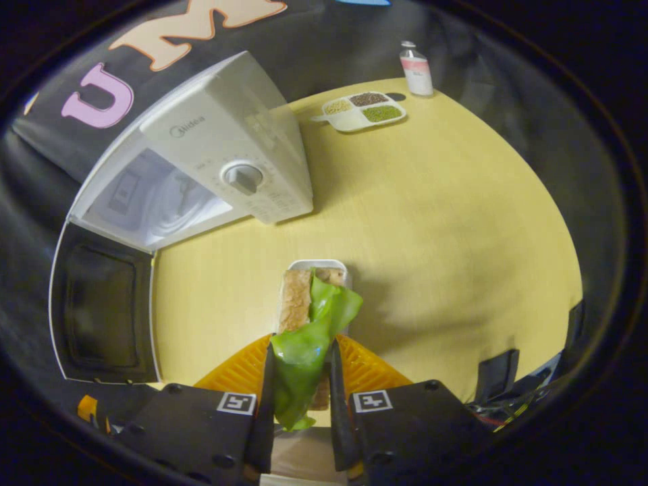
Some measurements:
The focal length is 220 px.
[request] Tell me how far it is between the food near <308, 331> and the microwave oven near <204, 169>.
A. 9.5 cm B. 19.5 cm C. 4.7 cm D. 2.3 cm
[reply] B.
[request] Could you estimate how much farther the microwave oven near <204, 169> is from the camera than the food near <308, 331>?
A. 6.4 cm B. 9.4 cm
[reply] A.
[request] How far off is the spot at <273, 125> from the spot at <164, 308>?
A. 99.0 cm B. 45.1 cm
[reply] B.
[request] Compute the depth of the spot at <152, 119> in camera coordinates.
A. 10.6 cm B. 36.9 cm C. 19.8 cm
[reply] A.
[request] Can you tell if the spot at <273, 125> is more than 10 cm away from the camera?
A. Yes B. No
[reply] A.
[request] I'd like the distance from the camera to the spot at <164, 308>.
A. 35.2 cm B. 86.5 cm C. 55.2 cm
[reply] A.
